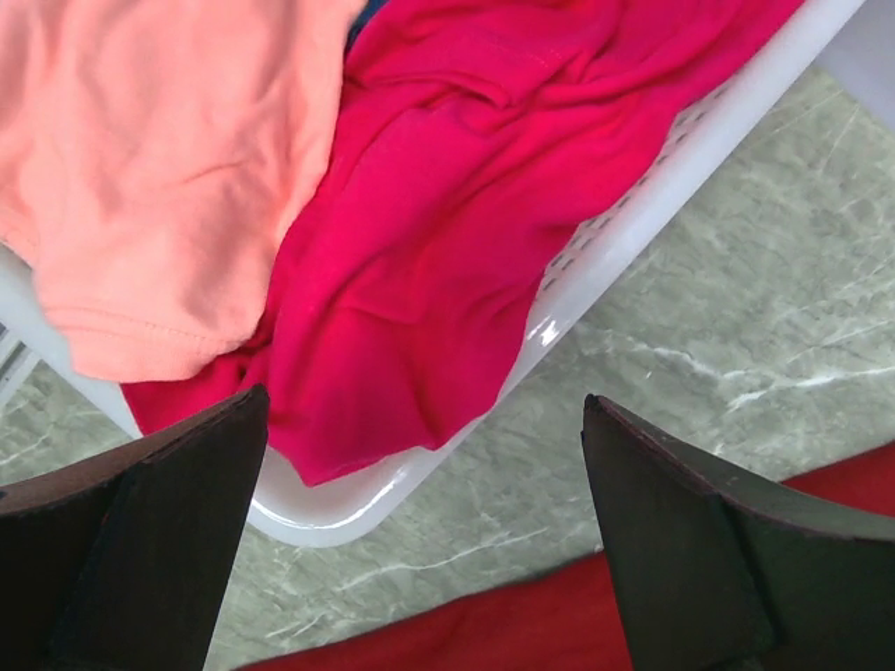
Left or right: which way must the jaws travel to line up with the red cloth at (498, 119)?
Right.

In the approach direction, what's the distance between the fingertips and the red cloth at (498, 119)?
10.5 centimeters.

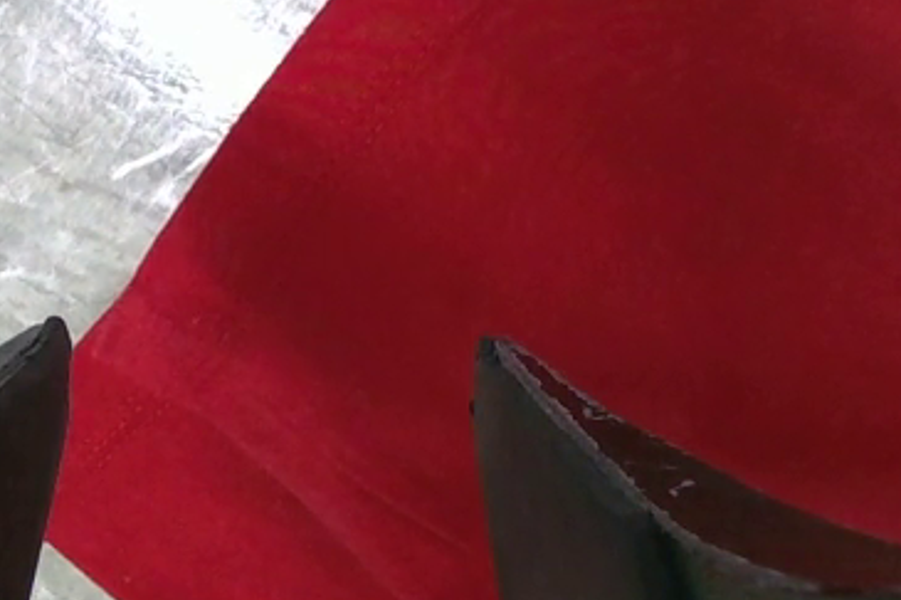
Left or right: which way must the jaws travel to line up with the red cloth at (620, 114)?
Right.

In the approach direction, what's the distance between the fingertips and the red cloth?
5.6 centimeters.

